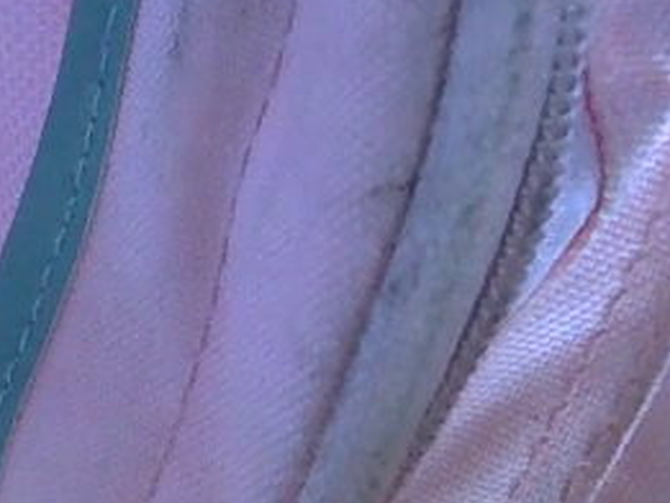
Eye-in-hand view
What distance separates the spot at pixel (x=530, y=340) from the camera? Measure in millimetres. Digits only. 130
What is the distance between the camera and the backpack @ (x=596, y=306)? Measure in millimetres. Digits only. 130
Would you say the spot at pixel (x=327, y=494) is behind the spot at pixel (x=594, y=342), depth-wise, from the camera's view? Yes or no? no
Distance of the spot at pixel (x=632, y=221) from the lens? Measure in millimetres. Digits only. 128
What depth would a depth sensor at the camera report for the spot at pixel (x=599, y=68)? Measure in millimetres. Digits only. 129
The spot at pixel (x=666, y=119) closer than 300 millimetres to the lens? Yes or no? yes
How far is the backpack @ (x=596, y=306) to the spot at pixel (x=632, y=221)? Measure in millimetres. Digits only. 11
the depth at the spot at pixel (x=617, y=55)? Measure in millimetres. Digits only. 128
